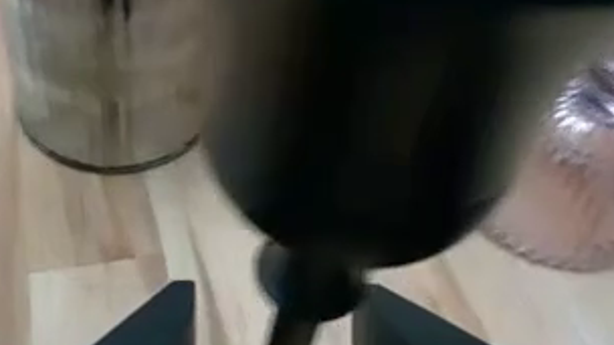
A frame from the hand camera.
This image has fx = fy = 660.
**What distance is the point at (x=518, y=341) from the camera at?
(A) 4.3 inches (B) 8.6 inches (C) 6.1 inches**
(B)

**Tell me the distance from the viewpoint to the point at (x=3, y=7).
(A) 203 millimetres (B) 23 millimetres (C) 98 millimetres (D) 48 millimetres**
(A)

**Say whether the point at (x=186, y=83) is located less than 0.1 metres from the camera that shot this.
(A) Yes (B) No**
(B)

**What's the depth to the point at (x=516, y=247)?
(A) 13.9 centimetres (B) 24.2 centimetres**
(B)

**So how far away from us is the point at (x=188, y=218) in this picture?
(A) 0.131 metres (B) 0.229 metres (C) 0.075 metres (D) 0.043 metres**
(B)

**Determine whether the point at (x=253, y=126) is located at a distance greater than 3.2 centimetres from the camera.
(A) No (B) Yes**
(B)

